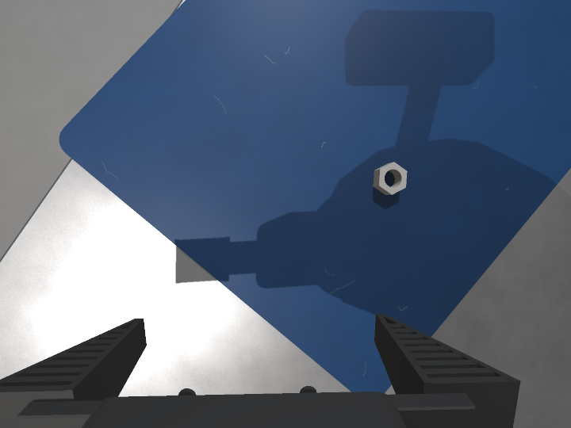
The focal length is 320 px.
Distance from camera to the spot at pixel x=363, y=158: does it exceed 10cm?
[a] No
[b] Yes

b

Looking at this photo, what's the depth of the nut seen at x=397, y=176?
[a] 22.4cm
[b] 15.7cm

a

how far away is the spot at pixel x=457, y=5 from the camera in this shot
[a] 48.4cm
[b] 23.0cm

b

